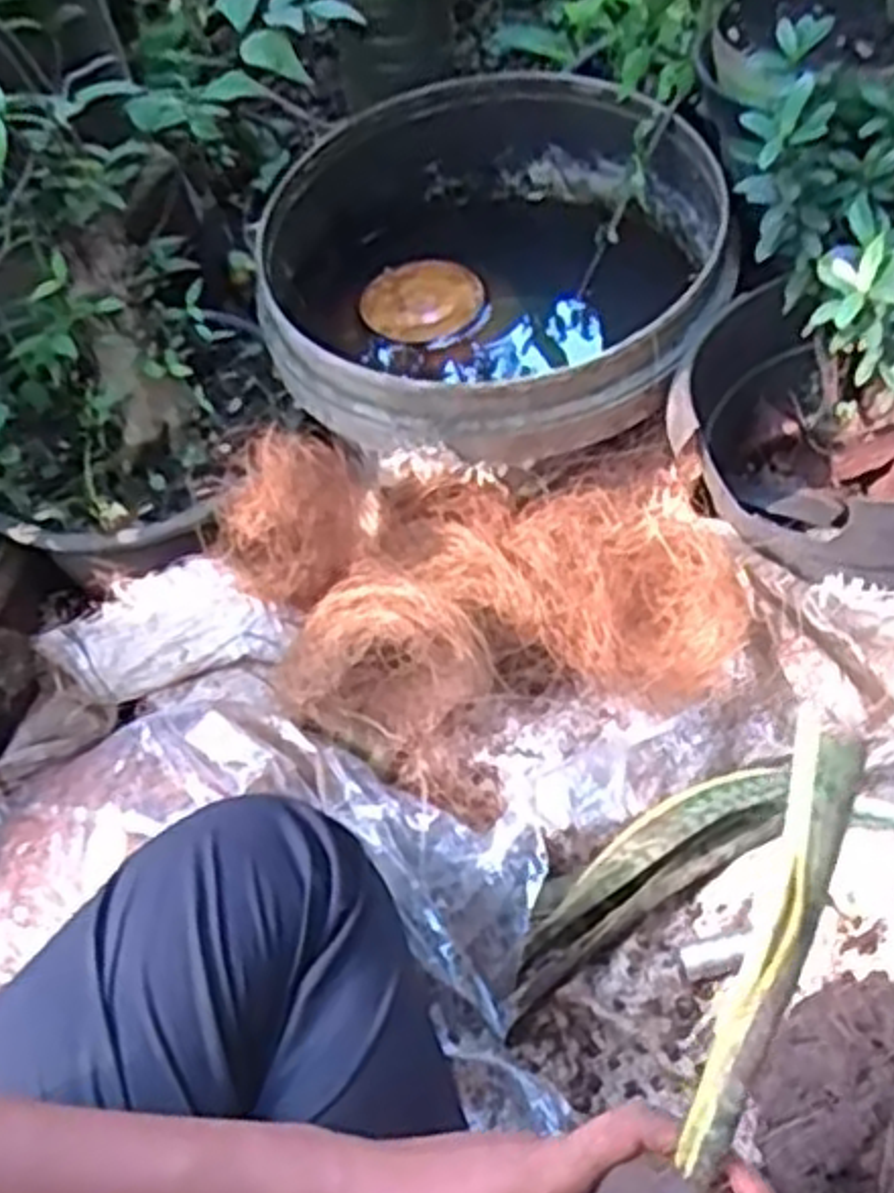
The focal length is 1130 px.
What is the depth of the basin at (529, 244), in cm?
77.0
